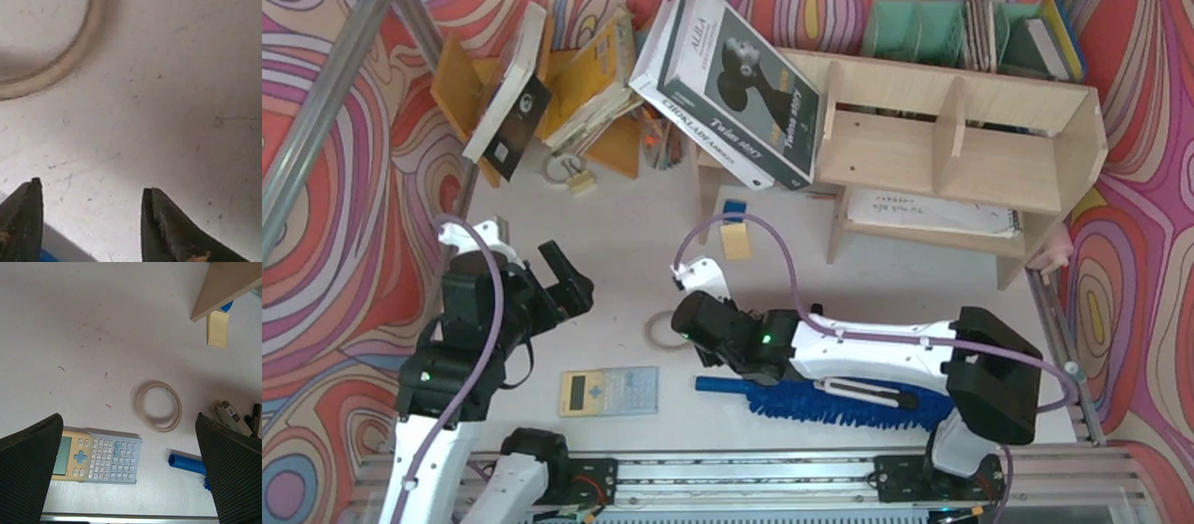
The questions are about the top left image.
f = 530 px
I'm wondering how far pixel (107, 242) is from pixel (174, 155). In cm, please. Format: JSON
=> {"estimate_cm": 4.9}
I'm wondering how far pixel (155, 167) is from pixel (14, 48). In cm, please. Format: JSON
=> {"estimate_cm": 8.2}
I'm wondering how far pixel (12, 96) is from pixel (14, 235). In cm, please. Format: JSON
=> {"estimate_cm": 13.7}
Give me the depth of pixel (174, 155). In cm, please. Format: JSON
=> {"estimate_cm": 23.9}
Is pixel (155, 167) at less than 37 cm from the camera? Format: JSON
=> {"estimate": true}
